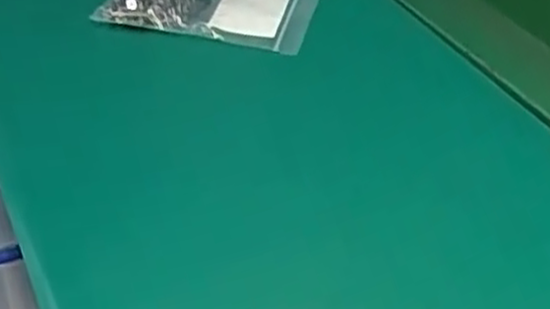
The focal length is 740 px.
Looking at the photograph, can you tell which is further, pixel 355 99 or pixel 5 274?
pixel 5 274

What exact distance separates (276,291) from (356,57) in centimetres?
29.3

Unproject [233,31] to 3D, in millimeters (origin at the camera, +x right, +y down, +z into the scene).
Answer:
(-29, -87, 532)

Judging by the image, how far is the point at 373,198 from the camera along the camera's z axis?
64.3 centimetres

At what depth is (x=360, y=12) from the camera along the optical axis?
523mm

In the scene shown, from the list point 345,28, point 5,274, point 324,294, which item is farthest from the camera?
point 5,274

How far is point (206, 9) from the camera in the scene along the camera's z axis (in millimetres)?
539

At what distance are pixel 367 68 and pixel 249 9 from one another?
9.6 centimetres

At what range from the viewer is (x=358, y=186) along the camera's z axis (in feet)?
2.05

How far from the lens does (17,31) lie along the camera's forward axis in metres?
0.92

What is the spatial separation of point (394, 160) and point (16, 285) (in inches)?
18.58

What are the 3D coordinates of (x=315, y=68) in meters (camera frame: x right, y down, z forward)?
(0.030, -0.063, 0.542)

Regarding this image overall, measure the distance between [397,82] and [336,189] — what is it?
5.05 inches

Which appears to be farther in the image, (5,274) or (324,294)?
(5,274)

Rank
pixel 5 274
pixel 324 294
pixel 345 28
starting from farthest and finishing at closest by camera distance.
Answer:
1. pixel 5 274
2. pixel 324 294
3. pixel 345 28

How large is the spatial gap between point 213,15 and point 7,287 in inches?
18.67

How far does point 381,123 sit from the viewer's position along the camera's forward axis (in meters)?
0.58

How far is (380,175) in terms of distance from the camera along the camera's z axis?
24.64 inches

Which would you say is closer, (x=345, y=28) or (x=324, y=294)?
(x=345, y=28)

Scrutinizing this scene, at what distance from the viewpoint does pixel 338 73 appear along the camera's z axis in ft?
1.77

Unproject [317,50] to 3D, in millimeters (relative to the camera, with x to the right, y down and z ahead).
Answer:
(30, -74, 528)

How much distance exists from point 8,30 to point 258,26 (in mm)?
475

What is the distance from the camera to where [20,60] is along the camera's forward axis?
94.7 centimetres
